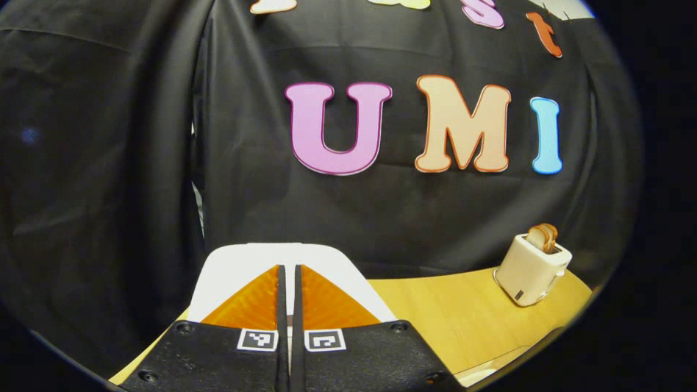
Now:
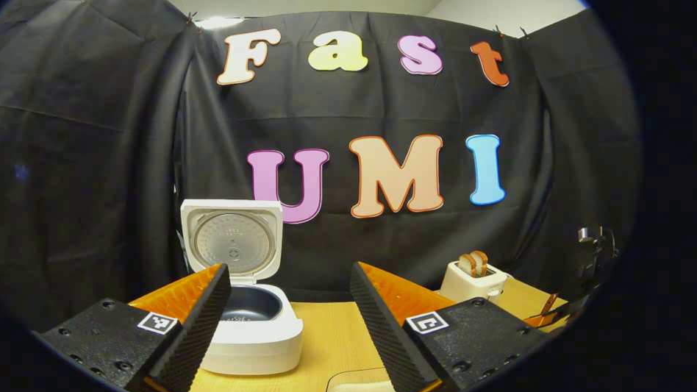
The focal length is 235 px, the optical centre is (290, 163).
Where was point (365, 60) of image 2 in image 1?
[426, 0]
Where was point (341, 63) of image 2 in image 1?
[400, 0]
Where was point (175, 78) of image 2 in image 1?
[200, 7]
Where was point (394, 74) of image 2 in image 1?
[457, 20]
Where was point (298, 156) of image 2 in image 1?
[353, 90]
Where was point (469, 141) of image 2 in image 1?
[533, 102]
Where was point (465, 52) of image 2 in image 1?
[522, 17]
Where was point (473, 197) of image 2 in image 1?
[535, 164]
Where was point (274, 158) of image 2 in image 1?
[321, 92]
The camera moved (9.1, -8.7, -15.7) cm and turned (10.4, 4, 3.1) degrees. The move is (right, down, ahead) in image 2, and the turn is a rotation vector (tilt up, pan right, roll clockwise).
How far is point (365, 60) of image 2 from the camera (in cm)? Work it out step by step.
In image 1: (426, 0)
Lens distortion: too large to triangulate
Depth ≈ 78.1 cm
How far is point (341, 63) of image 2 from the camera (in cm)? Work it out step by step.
In image 1: (400, 0)
Lens distortion: too large to triangulate
Depth ≈ 80.4 cm
